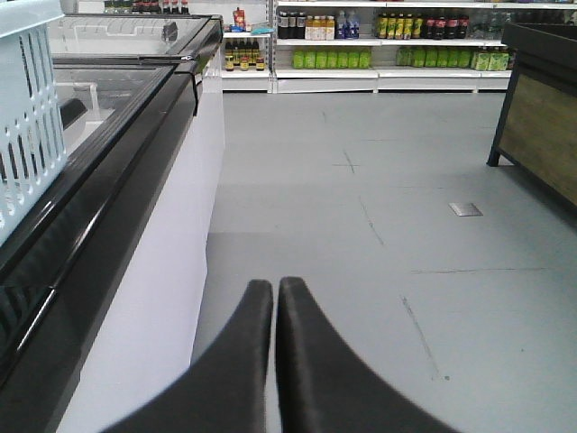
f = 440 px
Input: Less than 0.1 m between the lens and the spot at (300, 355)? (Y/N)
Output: Y.
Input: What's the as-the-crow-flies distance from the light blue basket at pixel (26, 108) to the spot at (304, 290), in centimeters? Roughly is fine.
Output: Estimated: 32 cm.
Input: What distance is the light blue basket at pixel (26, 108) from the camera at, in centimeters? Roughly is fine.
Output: 34 cm or so.
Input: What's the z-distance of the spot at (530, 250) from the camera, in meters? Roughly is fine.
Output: Its depth is about 1.79 m.
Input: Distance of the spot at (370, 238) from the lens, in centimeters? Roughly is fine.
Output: Roughly 185 cm from the viewpoint.
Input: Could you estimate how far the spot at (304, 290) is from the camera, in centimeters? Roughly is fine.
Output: 10 cm.
